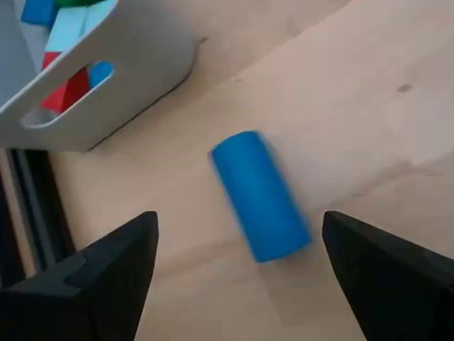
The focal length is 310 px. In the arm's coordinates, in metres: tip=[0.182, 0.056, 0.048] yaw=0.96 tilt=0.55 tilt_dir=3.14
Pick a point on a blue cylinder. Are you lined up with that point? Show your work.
Blue cylinder: pixel (270, 219)
Spot straight below the gripper: (259, 221)
Error right in the image ≈ 0.006 m
Error up in the image ≈ 0.002 m
Image right, in the arm's axes = (cos(yaw), sin(yaw)) = (cos(0.96), sin(0.96)) = (0.574, 0.819)
Image up, in the arm's axes = (-sin(yaw), cos(yaw)) = (-0.819, 0.574)
Move = error right × image right + error up × image up = 0.006 × (0.574, 0.819) + 0.002 × (-0.819, 0.574) = (0.002, 0.006) m
Goal = tip + move = (0.182, 0.056) + (0.002, 0.006) = (0.184, 0.062) m
Length of the move = √(0.002² + 0.006²) = 0.006 m
Lined up (within 0.02 m)? 0.006 < 0.02, so yes
